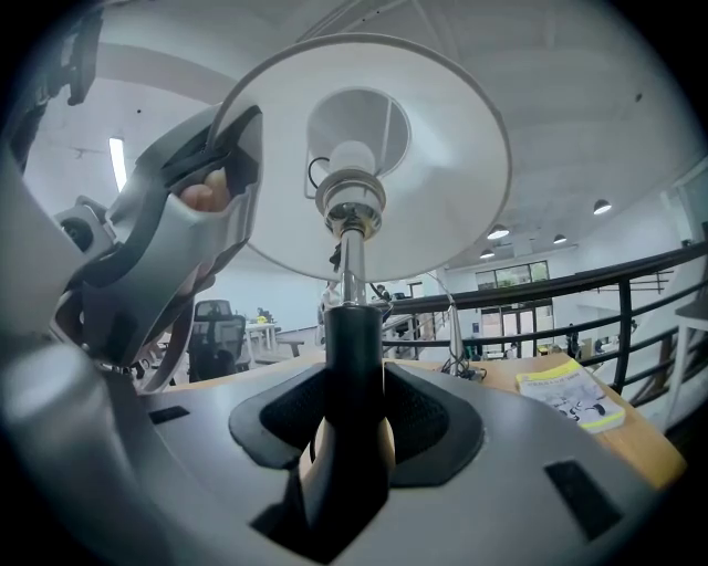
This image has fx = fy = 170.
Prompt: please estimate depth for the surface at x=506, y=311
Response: Estimated at 5493 millimetres.

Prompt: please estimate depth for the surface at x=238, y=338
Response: Estimated at 1161 millimetres.

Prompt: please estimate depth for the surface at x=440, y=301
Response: Estimated at 767 millimetres.

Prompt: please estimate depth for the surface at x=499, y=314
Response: Estimated at 5792 millimetres.

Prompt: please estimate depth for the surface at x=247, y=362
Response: Estimated at 860 millimetres.

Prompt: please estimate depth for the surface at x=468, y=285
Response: Estimated at 6074 millimetres.

